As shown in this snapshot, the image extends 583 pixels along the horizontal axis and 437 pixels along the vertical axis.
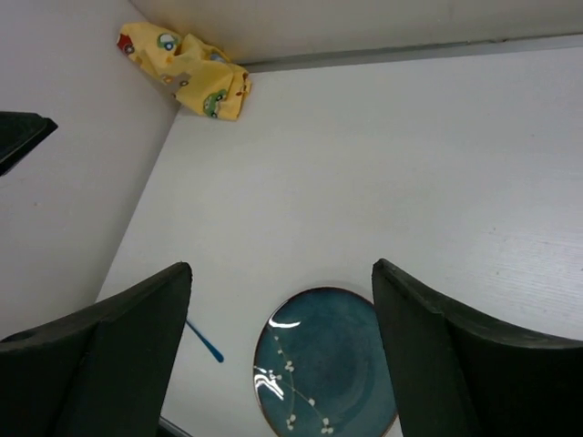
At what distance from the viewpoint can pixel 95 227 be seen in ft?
2.541

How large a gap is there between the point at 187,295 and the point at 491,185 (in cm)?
47.1

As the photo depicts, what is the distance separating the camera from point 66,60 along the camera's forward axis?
26.76 inches

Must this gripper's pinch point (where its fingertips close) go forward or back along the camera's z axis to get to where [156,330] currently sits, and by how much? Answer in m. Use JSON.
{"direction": "back", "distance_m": 0.040}

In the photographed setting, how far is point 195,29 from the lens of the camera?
0.783m

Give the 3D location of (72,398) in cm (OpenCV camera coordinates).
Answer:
(-4.3, 3.4, 6.9)

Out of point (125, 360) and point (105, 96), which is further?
point (105, 96)

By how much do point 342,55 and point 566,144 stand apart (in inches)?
16.29

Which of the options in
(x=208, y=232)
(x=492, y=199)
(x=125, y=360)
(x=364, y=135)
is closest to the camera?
(x=125, y=360)

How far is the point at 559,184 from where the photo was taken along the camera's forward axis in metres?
0.450

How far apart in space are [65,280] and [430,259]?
708 millimetres

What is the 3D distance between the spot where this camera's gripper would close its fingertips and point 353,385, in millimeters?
378

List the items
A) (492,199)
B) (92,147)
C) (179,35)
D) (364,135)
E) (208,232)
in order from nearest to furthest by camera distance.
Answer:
(492,199) → (364,135) → (208,232) → (92,147) → (179,35)

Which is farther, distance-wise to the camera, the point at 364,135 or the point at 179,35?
the point at 179,35

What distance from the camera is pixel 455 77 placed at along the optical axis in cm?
57.0

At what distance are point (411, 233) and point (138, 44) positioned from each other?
66.2 centimetres

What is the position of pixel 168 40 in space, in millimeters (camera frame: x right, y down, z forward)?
(-262, -378, 747)

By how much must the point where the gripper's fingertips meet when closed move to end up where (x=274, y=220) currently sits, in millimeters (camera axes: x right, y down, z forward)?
(-27, -20, 477)

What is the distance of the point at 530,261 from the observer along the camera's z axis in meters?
0.435

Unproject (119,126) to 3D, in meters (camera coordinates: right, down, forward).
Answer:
(-0.382, -0.209, 0.787)

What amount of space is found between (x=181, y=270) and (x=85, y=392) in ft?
0.208

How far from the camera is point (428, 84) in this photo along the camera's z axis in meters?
0.589

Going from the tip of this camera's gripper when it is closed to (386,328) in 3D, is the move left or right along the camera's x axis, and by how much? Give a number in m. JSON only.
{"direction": "right", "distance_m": 0.038}

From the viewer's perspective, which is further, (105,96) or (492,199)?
(105,96)

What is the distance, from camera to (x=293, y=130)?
2.236 ft

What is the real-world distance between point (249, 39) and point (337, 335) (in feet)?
2.049

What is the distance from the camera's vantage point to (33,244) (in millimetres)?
678
